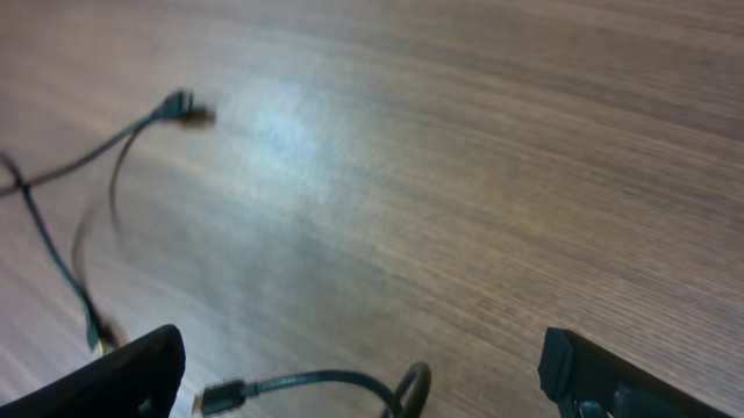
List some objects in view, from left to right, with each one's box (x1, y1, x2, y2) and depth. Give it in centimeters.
1. black cable: [0, 91, 203, 351]; 32.5 cm
2. black cable: [193, 362, 431, 418]; 23.6 cm

